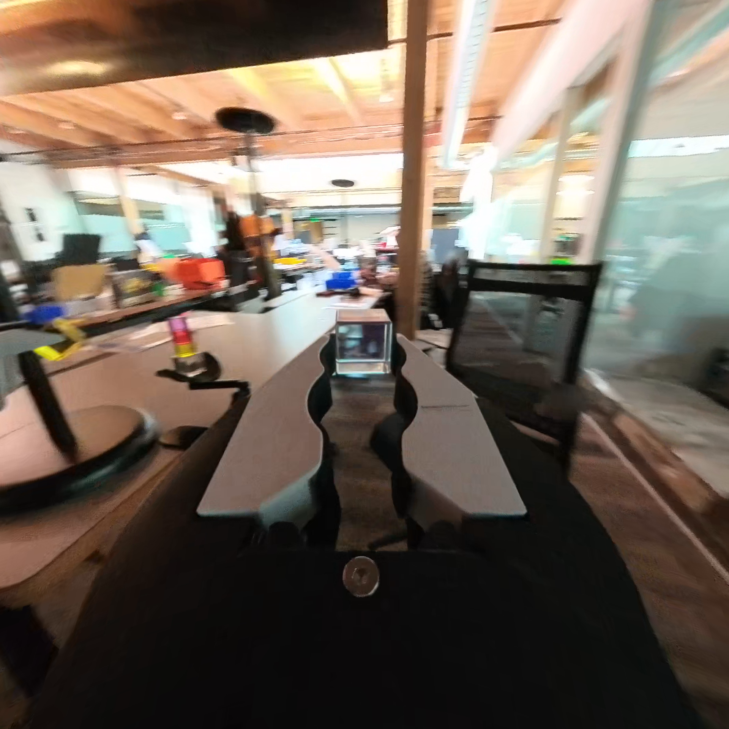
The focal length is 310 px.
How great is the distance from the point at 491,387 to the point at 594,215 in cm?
182.1

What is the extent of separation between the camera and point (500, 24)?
3.34 metres

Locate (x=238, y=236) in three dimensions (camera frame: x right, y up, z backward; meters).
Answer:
(-1.372, 1.396, -3.333)

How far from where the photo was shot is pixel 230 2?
2.15 metres

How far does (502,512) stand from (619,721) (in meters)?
0.03

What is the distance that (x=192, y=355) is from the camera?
595 mm

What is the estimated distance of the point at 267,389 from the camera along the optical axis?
99 millimetres

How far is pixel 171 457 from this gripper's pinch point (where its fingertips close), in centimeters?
49.4

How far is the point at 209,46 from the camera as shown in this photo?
7.506 ft

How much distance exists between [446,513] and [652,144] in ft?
8.46

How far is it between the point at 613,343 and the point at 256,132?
2.93 meters

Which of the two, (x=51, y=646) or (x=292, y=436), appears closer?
(x=292, y=436)

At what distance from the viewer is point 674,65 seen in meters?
1.58

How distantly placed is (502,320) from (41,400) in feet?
3.90

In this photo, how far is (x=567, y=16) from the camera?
8.943 ft

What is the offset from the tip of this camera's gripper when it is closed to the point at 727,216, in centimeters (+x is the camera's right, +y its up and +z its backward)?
(146.2, 58.3, -107.8)

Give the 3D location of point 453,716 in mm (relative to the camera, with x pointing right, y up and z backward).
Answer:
(11, -43, -37)

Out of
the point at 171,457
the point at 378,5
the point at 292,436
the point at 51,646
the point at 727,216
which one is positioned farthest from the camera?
the point at 378,5

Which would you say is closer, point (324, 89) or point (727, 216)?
point (727, 216)

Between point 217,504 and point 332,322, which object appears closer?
point 217,504

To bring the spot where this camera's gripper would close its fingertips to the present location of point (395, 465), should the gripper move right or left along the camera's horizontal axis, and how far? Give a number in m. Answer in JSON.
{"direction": "right", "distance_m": 0.095}

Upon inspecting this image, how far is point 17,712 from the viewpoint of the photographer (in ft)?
2.65

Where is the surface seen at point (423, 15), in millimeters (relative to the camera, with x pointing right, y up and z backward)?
(352, 2079, -1824)

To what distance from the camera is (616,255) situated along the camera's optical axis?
1.95m

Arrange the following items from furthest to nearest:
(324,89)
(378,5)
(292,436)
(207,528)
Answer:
(324,89) > (378,5) > (292,436) > (207,528)

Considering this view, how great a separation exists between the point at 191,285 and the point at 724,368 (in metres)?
4.49

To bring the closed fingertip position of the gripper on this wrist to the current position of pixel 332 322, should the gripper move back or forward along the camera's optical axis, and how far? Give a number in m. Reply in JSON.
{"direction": "forward", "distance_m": 1.181}
